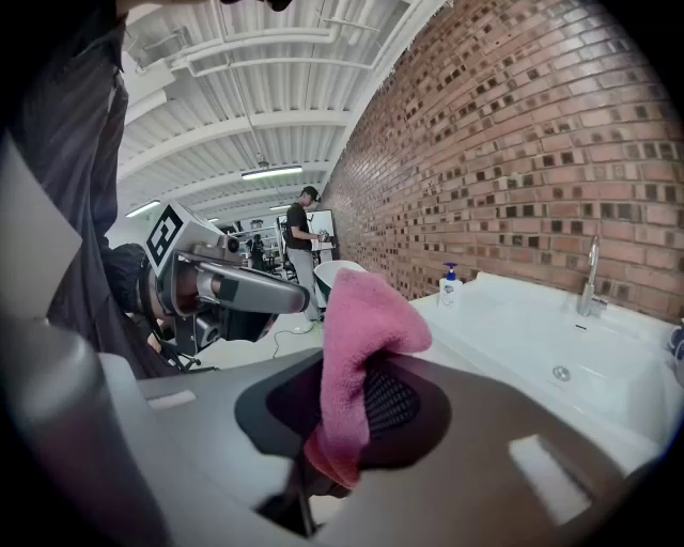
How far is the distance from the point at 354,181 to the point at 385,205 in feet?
3.02

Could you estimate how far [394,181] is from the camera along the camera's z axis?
1241mm

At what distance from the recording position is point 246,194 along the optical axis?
4504mm

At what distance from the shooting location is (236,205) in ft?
15.74

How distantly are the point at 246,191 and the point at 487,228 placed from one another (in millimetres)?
5945

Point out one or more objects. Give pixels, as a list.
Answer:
- cloth [359,353]

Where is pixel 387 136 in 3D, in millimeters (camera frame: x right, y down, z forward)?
(378, -1183, 1161)

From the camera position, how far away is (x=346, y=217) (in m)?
2.74

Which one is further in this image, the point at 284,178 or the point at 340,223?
the point at 284,178

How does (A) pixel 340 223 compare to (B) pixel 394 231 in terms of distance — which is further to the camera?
(A) pixel 340 223

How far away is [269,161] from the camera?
3063mm

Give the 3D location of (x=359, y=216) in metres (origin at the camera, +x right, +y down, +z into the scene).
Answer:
(0.209, -0.744, 2.171)

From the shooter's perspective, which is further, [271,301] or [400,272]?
[400,272]

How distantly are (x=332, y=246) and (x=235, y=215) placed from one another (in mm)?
3947

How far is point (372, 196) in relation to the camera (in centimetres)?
168.7

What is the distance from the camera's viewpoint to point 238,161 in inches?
106.74

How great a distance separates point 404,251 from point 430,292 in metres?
0.41

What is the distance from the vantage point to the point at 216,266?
0.406 ft
